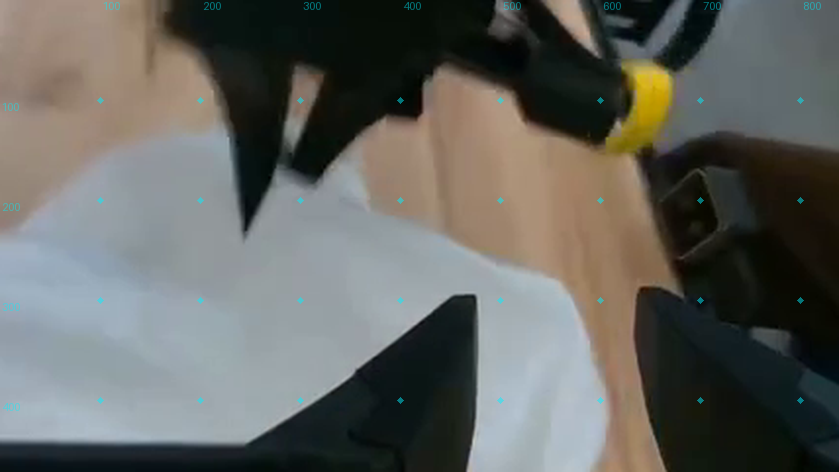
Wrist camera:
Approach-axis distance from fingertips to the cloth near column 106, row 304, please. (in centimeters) Around 13.8 centimeters
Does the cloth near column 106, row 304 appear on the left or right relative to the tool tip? Left
